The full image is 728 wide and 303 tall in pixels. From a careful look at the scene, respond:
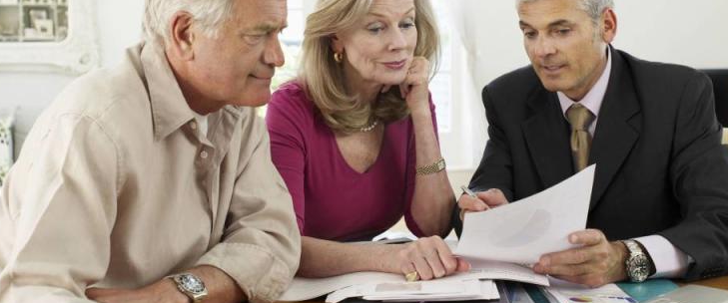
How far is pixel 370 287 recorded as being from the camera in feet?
4.30

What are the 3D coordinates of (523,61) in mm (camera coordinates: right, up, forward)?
(1111, 630, 6210)

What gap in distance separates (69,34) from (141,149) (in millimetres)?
4968

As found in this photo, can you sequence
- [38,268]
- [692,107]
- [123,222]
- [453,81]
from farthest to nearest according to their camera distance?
[453,81]
[692,107]
[123,222]
[38,268]

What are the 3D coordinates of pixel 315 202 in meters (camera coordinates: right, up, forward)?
(-0.11, -0.12, 2.04)

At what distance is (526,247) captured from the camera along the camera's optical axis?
1399 millimetres

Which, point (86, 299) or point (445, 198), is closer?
point (86, 299)

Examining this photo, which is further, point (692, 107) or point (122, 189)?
point (692, 107)

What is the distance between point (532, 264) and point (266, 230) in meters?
0.44

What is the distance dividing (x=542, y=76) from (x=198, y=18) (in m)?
0.88

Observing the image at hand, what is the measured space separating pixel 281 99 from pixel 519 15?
558 mm

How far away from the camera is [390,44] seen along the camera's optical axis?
6.45 feet

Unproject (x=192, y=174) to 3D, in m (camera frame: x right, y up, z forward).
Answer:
(-0.27, -0.04, 1.36)

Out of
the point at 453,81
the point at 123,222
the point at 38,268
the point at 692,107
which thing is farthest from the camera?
the point at 453,81

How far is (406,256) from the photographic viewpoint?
1.46 m

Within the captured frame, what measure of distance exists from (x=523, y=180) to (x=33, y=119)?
466 centimetres

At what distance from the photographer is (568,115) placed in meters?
1.95

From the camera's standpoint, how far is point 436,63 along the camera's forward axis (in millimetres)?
2207

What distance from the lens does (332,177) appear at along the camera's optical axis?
2024 millimetres

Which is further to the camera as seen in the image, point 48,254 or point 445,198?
point 445,198

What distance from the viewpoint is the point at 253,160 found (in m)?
1.51

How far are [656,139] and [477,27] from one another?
447cm

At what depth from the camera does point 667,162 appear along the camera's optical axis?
5.97 feet
